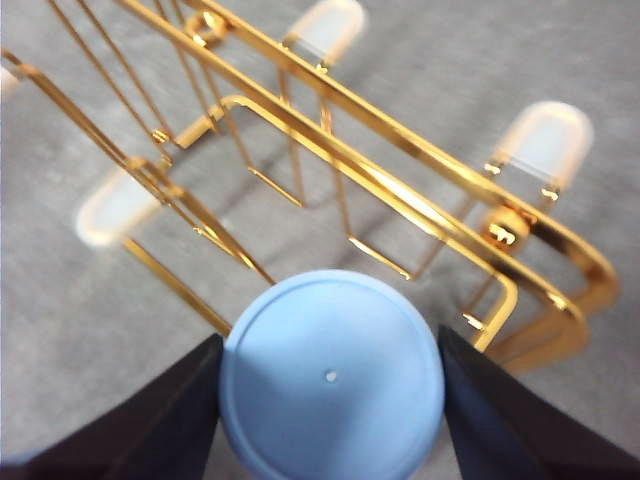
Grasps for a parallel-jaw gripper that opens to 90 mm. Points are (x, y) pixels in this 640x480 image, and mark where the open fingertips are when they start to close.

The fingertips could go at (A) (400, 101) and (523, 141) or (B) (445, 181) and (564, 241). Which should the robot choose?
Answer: B

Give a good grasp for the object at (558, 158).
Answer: [[464, 157], [574, 219]]

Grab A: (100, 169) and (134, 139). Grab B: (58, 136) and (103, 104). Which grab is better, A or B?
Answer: B

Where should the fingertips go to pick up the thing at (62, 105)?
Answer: [[59, 129], [92, 101]]

